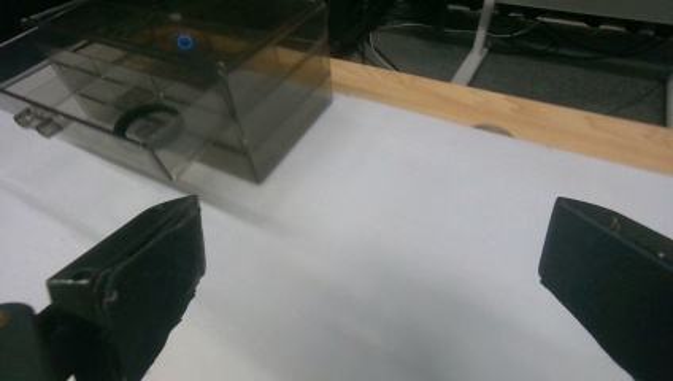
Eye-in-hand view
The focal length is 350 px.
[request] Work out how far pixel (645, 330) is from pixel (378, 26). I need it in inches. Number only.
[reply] 80.8
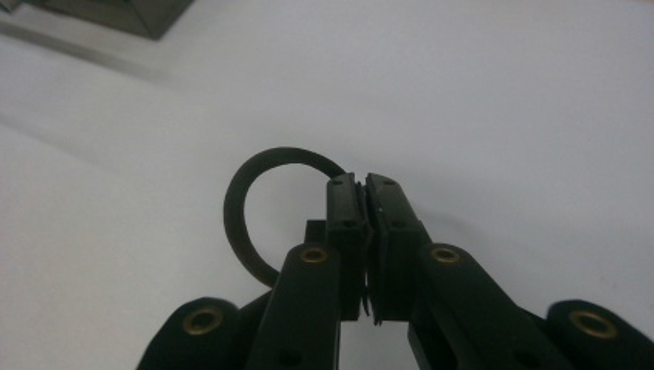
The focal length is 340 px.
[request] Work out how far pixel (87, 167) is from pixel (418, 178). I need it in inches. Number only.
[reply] 8.0
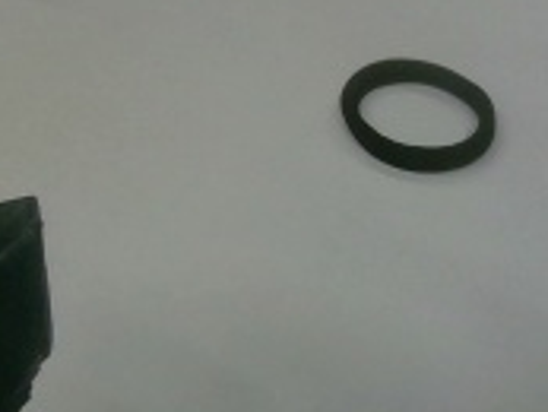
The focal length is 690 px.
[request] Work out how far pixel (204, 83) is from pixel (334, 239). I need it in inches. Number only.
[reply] 3.3
